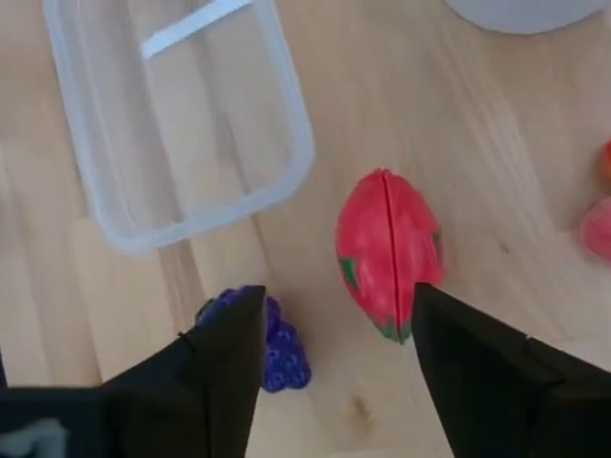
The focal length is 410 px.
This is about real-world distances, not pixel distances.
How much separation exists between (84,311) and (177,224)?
0.096 metres

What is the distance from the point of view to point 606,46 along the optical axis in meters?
0.180

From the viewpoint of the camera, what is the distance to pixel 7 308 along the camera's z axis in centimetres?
30.0

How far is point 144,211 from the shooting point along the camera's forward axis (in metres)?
0.260

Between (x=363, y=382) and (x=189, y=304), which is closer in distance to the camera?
(x=363, y=382)

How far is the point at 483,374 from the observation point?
71 mm

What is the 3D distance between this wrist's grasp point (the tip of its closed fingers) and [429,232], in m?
0.086

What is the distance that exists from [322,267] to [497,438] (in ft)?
0.513

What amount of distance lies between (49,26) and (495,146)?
0.311 meters

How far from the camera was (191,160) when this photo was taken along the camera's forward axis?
25.0cm

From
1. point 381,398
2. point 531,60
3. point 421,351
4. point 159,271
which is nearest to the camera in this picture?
point 421,351

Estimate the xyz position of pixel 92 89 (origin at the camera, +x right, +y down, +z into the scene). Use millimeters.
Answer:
(-146, -95, 277)

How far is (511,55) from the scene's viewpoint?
0.193 metres

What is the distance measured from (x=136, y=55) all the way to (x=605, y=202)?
0.893 ft

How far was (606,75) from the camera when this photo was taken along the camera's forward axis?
18.0 centimetres

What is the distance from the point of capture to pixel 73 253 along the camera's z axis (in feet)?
0.919

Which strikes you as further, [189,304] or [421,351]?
[189,304]

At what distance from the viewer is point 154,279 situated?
257 millimetres

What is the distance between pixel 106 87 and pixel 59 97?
0.142ft

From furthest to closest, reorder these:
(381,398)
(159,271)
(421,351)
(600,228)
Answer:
(159,271)
(381,398)
(600,228)
(421,351)

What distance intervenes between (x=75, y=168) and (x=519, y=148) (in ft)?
0.898

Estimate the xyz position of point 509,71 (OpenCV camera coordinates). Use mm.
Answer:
(96, -74, 193)

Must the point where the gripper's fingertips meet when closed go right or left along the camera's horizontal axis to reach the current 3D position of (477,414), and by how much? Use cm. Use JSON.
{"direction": "right", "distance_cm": 2.2}

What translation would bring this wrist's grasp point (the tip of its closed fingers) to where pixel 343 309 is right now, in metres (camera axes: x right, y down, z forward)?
(0.011, 0.024, 0.108)

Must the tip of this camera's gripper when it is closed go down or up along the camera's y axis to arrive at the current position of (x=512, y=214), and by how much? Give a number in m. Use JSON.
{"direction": "up", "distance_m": 0.026}

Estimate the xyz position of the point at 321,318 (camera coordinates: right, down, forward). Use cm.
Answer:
(0.8, 4.8, 22.1)

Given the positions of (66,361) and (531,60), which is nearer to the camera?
(531,60)
